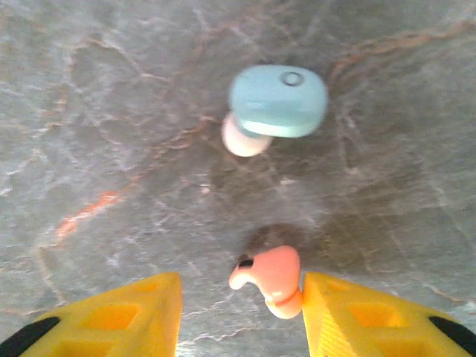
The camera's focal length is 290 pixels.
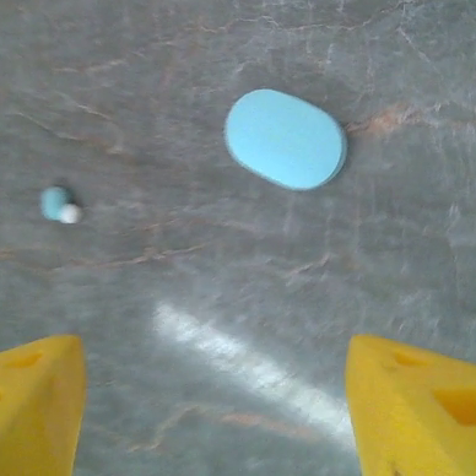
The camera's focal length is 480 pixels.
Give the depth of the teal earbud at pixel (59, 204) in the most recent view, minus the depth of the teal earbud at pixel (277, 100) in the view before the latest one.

24.4 centimeters

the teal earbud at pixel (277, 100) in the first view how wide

1.6 centimeters

